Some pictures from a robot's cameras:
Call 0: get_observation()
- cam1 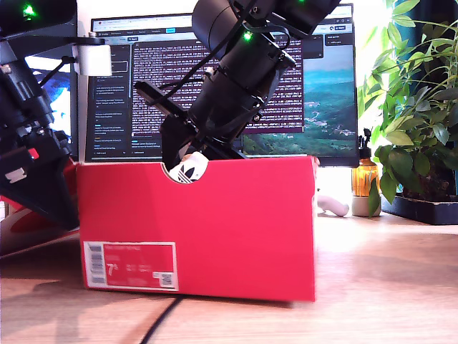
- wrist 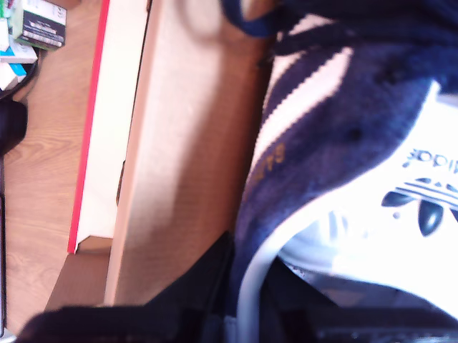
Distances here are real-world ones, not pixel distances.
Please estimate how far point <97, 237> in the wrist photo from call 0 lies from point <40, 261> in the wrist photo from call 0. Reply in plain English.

Just about 0.195 metres.

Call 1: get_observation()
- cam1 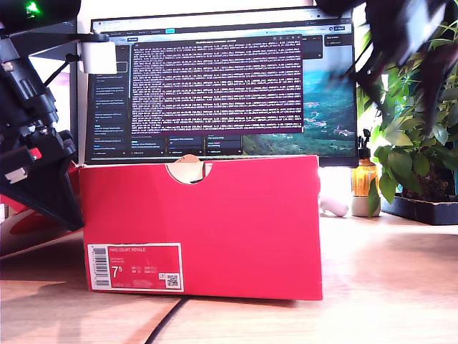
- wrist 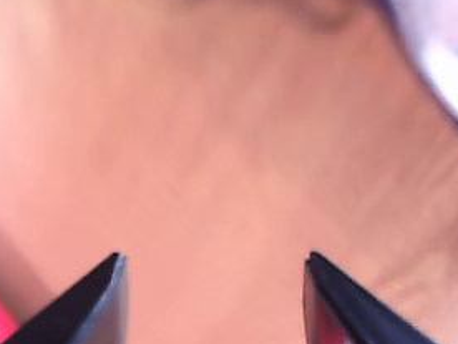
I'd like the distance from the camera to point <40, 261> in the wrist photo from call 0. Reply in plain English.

Estimated at 0.450 metres.

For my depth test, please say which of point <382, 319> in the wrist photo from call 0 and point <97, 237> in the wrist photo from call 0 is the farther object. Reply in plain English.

Farther: point <97, 237> in the wrist photo from call 0

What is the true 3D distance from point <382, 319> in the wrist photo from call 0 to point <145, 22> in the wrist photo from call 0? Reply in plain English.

Around 0.305 metres.

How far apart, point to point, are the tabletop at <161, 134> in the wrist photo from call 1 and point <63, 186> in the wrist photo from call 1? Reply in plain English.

0.050 metres or so.

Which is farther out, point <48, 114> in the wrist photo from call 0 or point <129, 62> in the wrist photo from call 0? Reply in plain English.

Point <48, 114> in the wrist photo from call 0 is more distant.

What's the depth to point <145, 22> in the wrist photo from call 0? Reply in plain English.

It's roughly 0.293 metres from the lens.

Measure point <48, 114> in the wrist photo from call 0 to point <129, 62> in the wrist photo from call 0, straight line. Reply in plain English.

The distance is about 0.231 metres.

